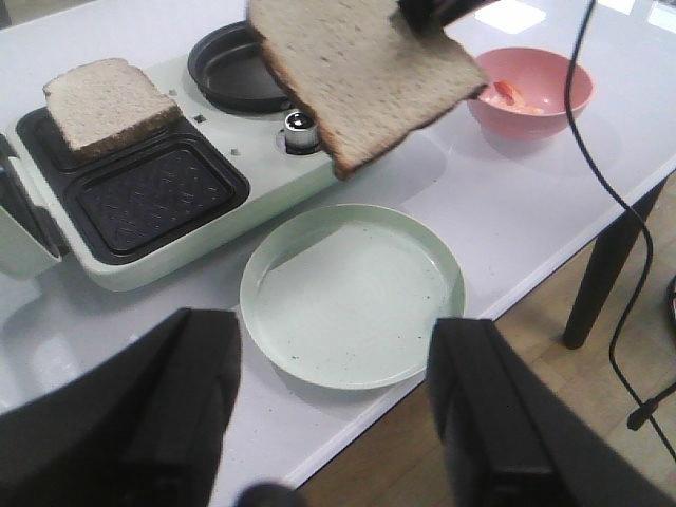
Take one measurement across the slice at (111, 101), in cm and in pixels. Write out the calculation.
Physical size: about 10.0 cm
Endpoints: (59, 128), (151, 82)
Size in the image = sqrt((151 - 59)^2 + (128 - 82)^2) = 103 px
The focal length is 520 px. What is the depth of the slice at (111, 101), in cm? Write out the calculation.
Distance from the camera = focal length * physical size / size in the image = 520 * 10.0 / 103 = 50.5 cm
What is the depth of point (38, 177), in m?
0.467
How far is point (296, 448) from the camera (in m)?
0.363
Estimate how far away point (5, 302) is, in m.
0.450
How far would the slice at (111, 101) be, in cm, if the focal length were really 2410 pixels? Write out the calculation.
Distance from the camera = focal length * physical size / size in the image = 2410 * 10.0 / 103 = 234.0 cm
